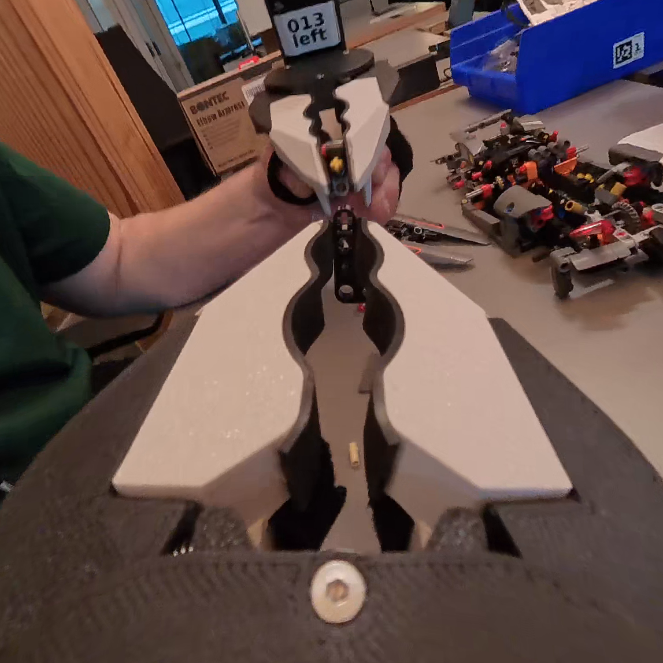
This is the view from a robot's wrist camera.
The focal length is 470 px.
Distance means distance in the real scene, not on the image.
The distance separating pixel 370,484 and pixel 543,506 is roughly 0.19 m.
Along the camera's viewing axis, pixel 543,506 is 0.07 m out.
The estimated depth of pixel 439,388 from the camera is 0.08 m.
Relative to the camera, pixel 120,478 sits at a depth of 0.07 m.
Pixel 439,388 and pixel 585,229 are 0.23 m apart.
